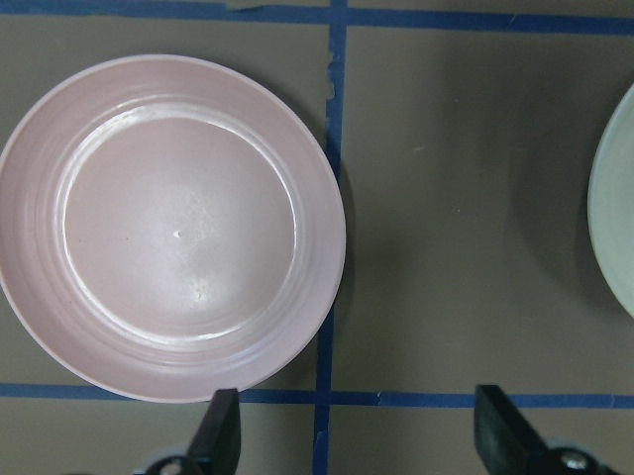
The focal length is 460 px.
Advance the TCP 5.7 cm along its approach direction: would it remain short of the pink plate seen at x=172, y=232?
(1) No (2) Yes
2
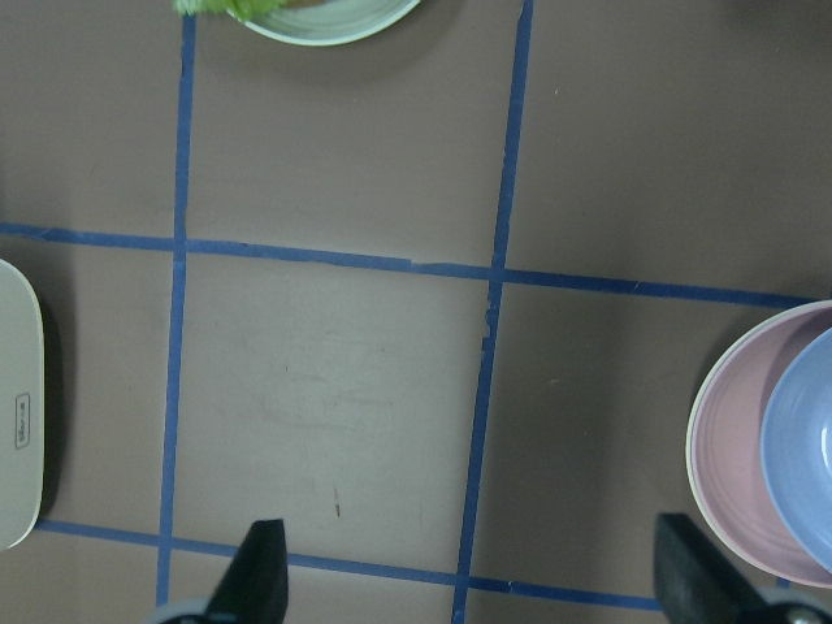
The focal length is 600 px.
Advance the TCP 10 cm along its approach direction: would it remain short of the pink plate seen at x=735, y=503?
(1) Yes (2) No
1
